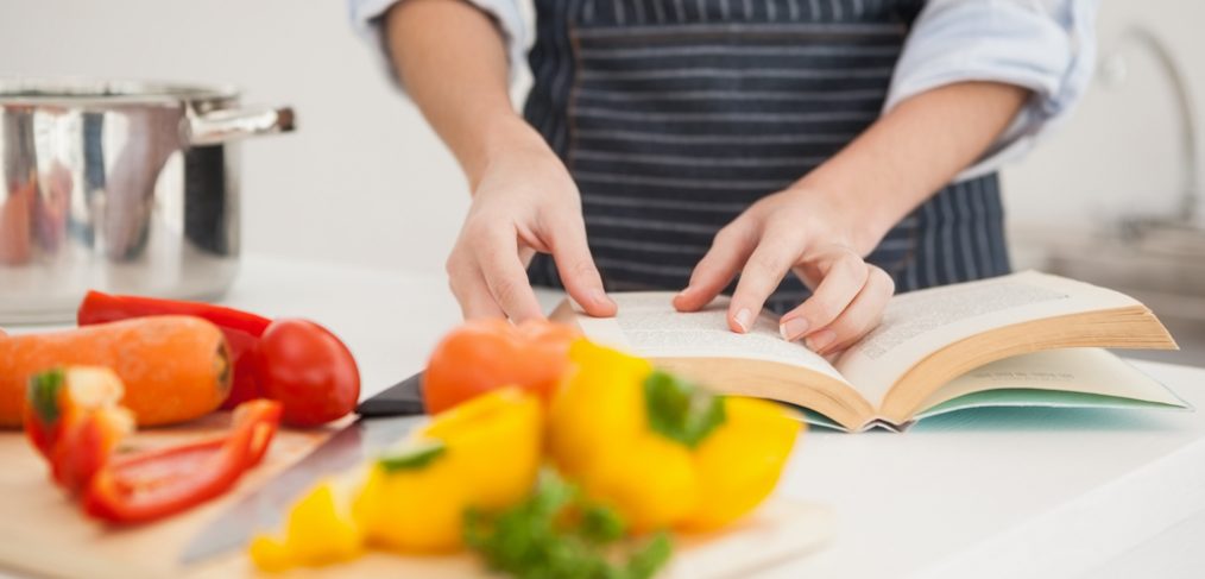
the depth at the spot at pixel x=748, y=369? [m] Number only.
1.136
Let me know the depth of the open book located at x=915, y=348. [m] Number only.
1.182
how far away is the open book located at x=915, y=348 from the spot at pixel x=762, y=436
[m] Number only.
0.307
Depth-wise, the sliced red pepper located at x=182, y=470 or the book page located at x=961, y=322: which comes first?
sliced red pepper
